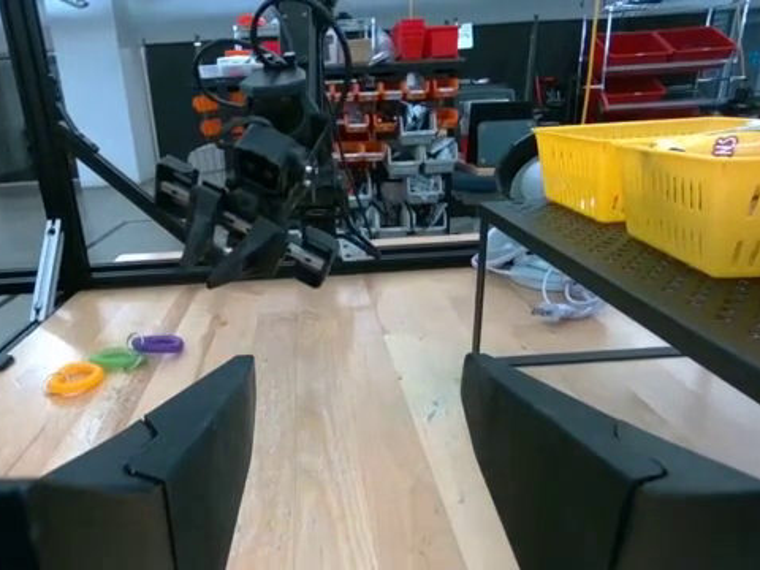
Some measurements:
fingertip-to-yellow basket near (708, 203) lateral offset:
right by 17.1 centimetres
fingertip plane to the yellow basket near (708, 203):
13.2 centimetres
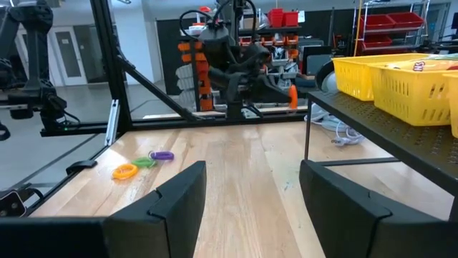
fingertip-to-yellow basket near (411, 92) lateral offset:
right by 17.1 centimetres
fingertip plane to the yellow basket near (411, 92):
13.2 centimetres
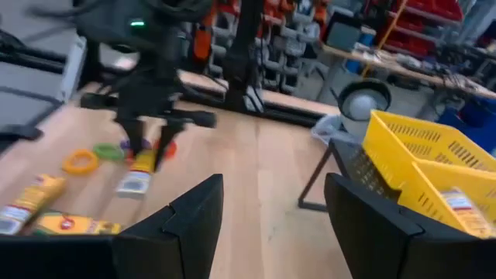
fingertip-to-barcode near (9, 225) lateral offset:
left by 29.7 centimetres
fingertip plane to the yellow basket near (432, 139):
25.9 centimetres
